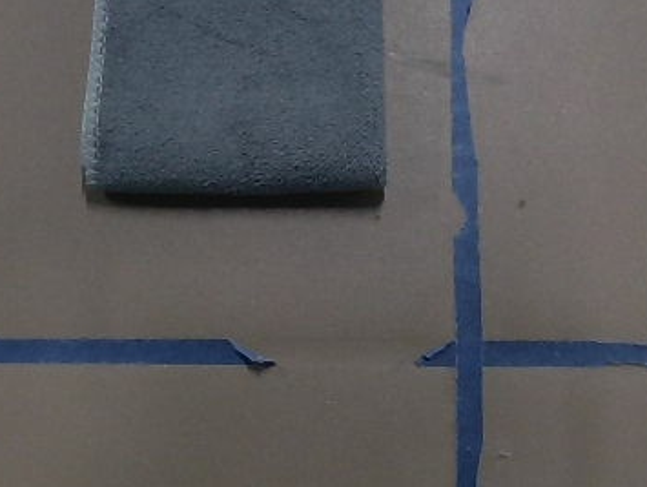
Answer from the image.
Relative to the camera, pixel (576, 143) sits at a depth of 13.2 in.
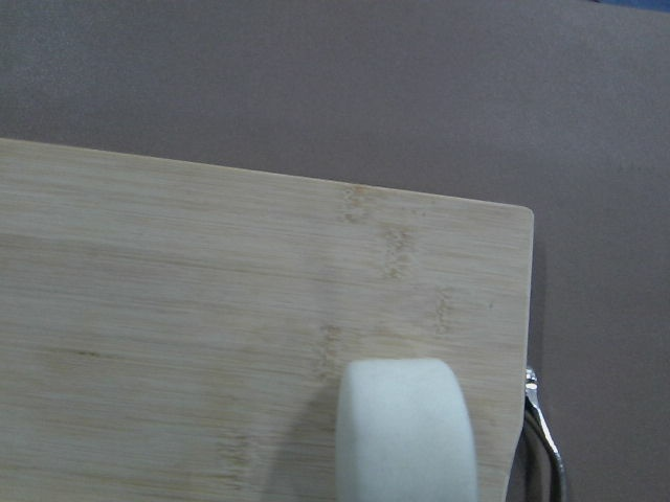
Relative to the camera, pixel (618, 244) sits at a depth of 8.0 in.
